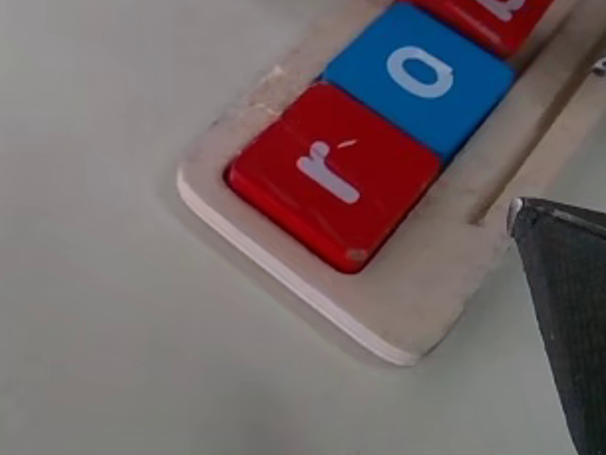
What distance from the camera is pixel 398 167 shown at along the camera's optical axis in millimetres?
162

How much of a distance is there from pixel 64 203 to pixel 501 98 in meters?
0.097

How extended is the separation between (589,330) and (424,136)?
8.1 centimetres

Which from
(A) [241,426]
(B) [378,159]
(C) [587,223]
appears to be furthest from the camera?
(B) [378,159]

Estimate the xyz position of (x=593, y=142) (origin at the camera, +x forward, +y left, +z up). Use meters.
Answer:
(0.189, -0.065, 0.020)

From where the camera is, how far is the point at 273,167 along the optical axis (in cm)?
15.6

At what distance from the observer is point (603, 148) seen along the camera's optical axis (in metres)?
0.189

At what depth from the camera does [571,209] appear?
0.333ft

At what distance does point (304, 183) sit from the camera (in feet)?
0.509

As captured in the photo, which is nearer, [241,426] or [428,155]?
[241,426]

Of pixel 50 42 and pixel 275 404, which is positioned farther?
pixel 50 42

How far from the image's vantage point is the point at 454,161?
17.0 centimetres

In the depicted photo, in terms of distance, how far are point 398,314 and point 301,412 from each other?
2.6 centimetres

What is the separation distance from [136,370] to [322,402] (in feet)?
0.110

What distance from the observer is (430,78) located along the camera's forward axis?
0.576ft

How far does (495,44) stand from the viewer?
18.4 centimetres

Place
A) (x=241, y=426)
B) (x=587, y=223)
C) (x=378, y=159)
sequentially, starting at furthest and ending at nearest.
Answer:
(x=378, y=159) > (x=241, y=426) > (x=587, y=223)

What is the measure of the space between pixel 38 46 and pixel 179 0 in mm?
37

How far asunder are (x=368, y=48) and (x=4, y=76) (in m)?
0.081

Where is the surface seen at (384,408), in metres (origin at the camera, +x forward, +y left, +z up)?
(0.146, -0.014, -0.032)

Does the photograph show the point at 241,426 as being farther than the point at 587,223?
Yes

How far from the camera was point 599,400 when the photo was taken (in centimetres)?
9.0

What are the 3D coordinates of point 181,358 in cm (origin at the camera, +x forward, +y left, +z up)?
(14.3, 2.2, -2.4)
